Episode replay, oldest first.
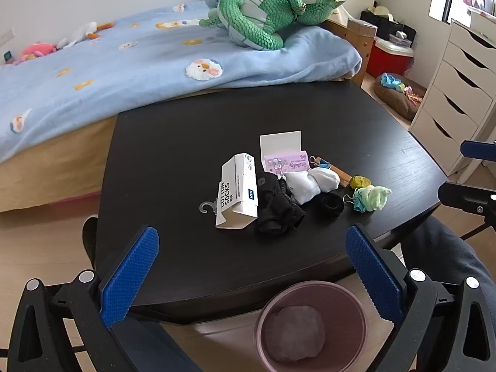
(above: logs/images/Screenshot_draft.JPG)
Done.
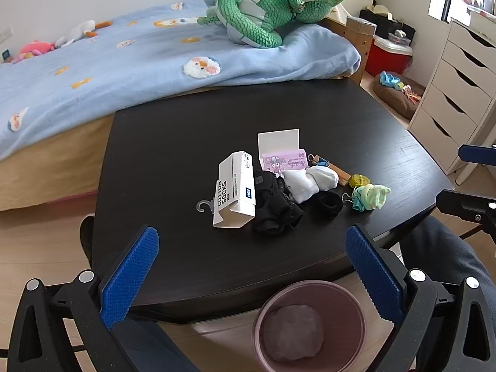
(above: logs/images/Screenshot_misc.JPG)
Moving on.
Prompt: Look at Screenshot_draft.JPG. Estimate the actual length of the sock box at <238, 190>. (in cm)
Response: Approximately 9cm.

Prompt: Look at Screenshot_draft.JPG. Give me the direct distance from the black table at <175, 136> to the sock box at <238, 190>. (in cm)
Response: Around 20cm.

